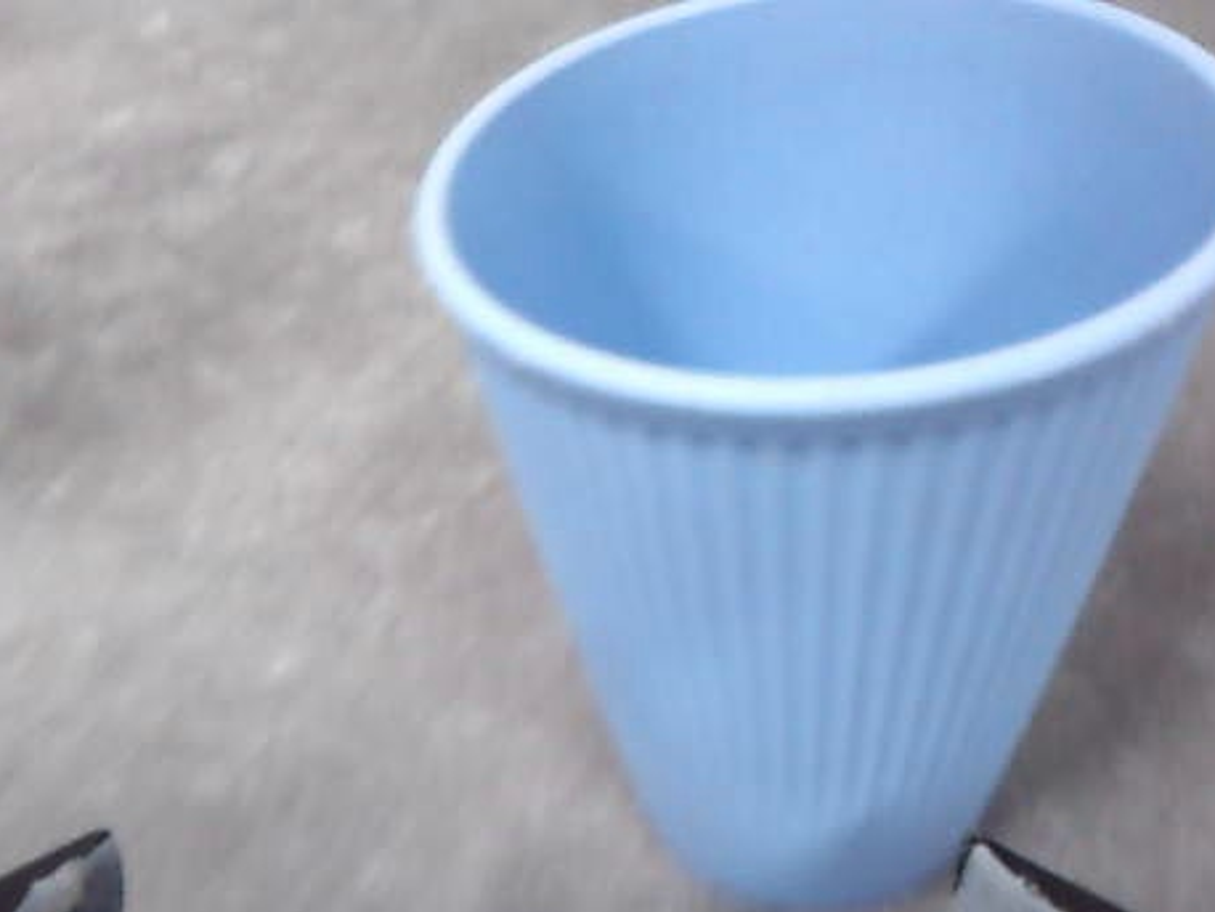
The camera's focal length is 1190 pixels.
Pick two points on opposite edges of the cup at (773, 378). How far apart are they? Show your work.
Actual span ≈ 8.2 cm
Edges: (415, 208), (1112, 539)
Span in the image = √((1112 − 415)² + (539 − 208)²) = 772 px
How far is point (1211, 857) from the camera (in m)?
0.180
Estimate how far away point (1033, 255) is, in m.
0.144
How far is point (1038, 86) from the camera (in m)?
0.140
